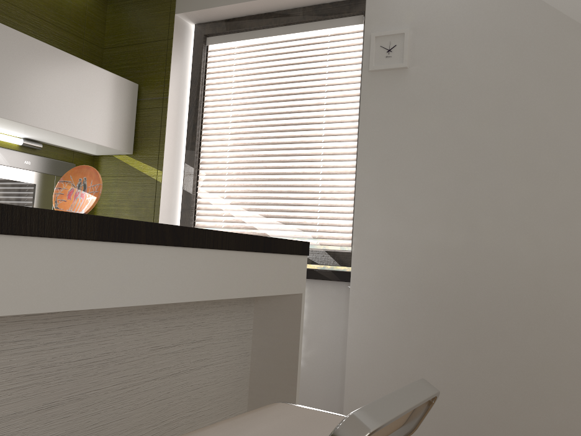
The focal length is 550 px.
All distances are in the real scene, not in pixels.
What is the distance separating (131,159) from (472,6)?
82.2 inches

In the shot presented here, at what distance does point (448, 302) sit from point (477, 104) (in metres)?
0.86

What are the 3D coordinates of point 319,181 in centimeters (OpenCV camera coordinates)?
(68, -86, 1298)

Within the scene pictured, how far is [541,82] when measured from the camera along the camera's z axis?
227 centimetres

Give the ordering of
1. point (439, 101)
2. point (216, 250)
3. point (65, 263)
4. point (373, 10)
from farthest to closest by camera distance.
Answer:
point (373, 10), point (439, 101), point (216, 250), point (65, 263)

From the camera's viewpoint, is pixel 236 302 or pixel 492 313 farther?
pixel 492 313

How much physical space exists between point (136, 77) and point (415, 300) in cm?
217

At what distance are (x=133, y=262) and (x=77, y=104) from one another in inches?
79.1

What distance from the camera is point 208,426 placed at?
1.06m

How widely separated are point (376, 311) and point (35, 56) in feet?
6.76

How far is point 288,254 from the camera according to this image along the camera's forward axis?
1.96 metres

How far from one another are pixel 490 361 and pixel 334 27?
190 centimetres

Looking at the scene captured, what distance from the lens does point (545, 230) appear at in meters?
2.21

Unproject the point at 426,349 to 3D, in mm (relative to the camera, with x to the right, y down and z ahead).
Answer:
(587, 571, 2375)

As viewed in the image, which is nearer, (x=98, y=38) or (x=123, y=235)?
(x=123, y=235)

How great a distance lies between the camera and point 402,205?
97.6 inches

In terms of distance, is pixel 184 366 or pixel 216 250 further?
pixel 184 366

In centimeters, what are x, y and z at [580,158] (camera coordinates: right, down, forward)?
(115, -24, 218)

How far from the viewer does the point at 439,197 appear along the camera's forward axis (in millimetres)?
2410

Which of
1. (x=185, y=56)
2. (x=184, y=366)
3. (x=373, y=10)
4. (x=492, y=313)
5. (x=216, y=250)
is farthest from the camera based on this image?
(x=185, y=56)

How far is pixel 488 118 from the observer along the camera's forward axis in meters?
2.35

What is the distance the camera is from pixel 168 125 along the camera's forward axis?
3.29 meters

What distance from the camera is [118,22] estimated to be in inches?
138
